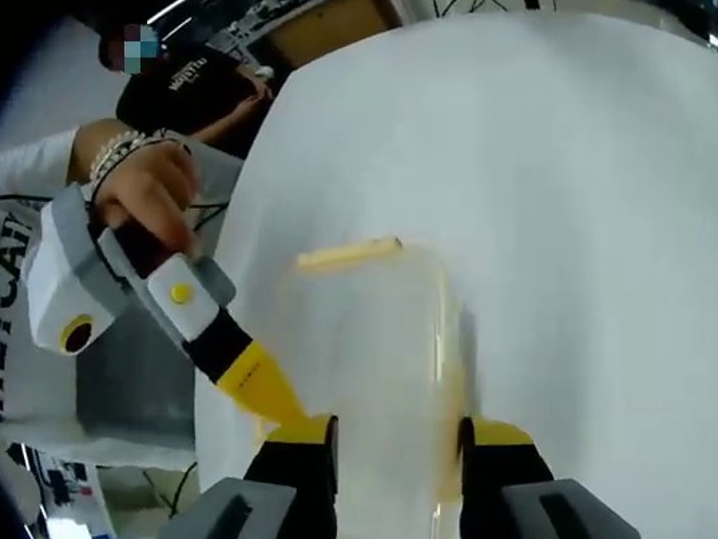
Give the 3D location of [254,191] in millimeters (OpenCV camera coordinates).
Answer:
(-140, -104, 352)

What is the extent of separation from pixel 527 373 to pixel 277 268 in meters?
0.236

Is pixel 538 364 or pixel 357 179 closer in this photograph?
pixel 538 364

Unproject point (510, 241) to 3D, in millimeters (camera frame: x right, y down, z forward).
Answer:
(104, -21, 177)

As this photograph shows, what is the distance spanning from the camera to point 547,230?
0.543 feet

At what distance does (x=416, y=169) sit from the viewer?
23.7cm

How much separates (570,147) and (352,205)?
203 millimetres

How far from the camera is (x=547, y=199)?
0.172m

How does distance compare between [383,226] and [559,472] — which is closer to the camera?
[559,472]

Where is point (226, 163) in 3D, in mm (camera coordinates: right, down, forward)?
(-216, -172, 400)

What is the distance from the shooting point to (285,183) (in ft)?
1.057

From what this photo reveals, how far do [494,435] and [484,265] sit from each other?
0.125m

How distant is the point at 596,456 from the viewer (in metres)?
0.098

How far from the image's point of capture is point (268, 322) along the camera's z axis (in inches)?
10.19

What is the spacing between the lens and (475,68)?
25.7 cm

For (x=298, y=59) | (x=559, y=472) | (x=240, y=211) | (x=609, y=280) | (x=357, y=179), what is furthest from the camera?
(x=298, y=59)

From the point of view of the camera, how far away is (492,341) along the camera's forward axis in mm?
161

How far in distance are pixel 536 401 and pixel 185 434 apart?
39.0 centimetres

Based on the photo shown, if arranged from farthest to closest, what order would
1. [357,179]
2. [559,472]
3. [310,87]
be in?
[310,87]
[357,179]
[559,472]

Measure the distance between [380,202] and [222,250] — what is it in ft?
0.736

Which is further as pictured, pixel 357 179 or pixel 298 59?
pixel 298 59

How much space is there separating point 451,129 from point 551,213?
4.98 inches

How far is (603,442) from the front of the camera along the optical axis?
0.100 meters
